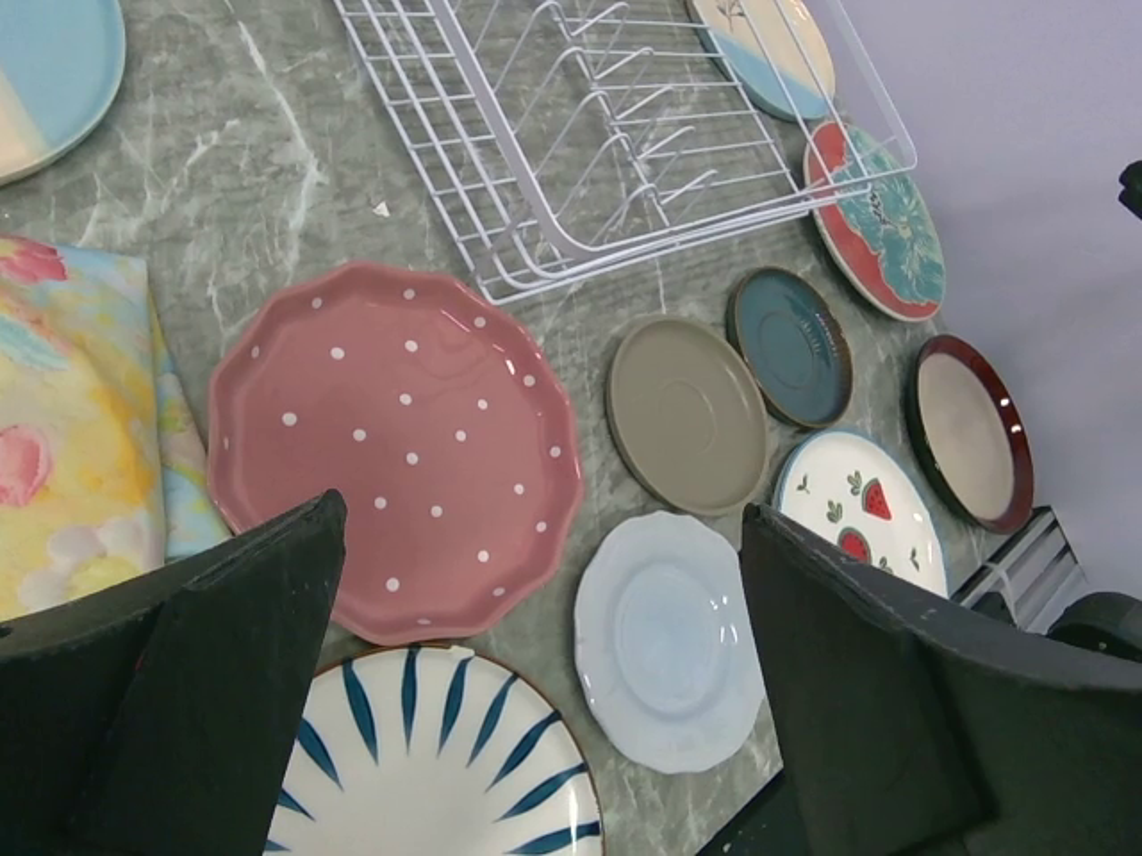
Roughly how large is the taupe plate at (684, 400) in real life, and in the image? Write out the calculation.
Real size ≈ 13.6 cm
Edge pixels: (686, 321), (686, 509)
Size in the image = 509 - 321 = 188 px
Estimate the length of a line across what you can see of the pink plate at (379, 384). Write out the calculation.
Real size ≈ 19.3 cm
Edge pixels: (257, 316), (547, 581)
Size in the image = √((547 - 257)² + (581 - 316)²) = 393 px
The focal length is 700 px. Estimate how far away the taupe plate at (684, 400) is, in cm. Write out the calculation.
Depth = focal length × real size / size in the image = 700 × 13.6 / 188 = 50.6 cm
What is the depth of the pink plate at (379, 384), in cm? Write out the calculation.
Depth = focal length × real size / size in the image = 700 × 19.3 / 393 = 34.4 cm
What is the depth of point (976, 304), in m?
0.757
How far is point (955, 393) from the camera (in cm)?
70.4
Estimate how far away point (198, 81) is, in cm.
36.5
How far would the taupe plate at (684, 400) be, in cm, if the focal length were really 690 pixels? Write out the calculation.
Depth = focal length × real size / size in the image = 690 × 13.6 / 188 = 49.9 cm
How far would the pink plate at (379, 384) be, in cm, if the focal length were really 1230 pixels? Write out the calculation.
Depth = focal length × real size / size in the image = 1230 × 19.3 / 393 = 60.4 cm
